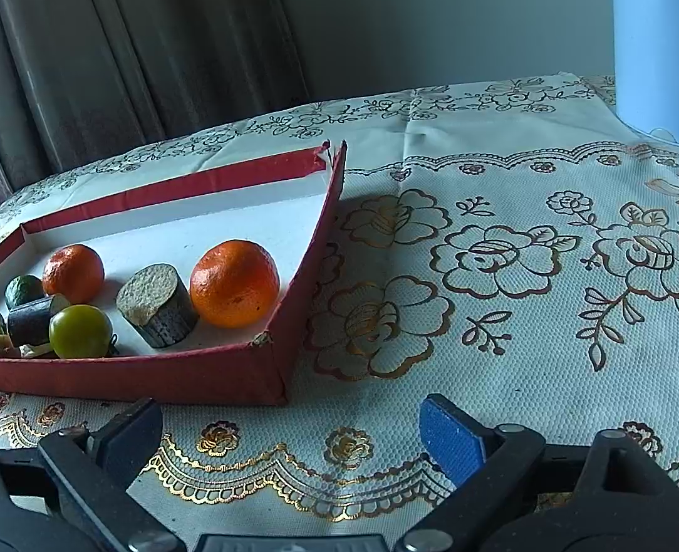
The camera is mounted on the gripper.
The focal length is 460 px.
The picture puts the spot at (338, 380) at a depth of 7.3in.
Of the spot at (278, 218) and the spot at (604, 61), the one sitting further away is the spot at (604, 61).
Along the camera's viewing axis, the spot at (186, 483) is 6.2in out.
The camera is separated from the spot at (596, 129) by 13.4in.
